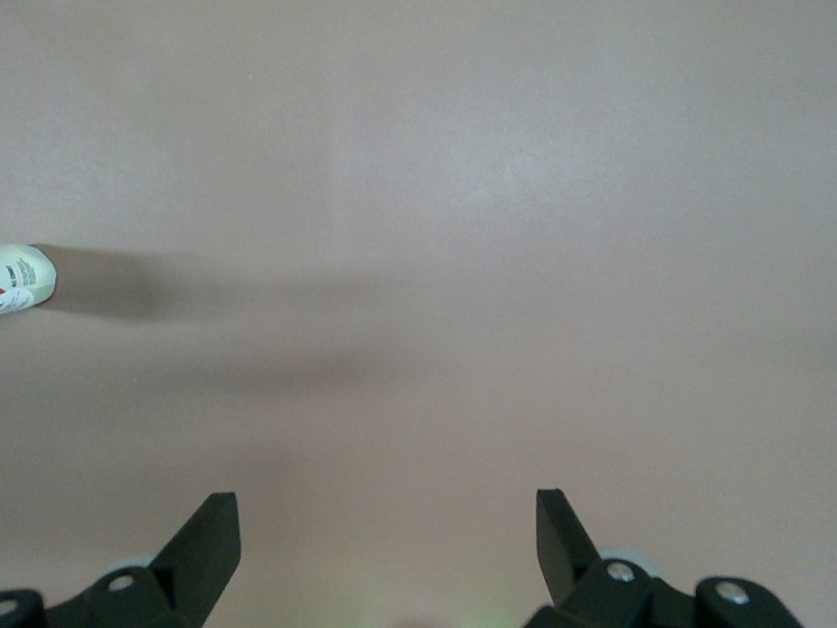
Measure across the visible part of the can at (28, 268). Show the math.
Actual size ≈ 6.9 cm
Opposite edges: (28, 245), (28, 306)
Size in pixels = 306 - 245 = 61 px
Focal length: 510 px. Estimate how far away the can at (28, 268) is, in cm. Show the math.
Distance = focal length × actual size / size in pixels = 510 × 6.9 / 61 = 57.7 cm
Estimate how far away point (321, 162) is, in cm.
56.9
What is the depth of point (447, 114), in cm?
56.1
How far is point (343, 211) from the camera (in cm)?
58.0
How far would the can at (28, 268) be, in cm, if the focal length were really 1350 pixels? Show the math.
Distance = focal length × actual size / size in pixels = 1350 × 6.9 / 61 = 152.7 cm
